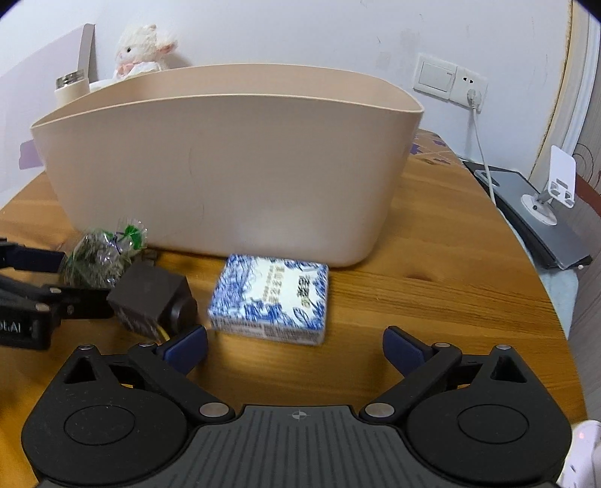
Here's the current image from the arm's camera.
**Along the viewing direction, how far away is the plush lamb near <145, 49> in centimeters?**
37.0

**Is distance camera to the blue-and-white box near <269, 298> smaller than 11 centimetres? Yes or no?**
No.

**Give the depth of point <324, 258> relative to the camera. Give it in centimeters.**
18.4

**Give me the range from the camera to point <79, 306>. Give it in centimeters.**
12.5

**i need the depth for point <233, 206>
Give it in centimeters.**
15.5

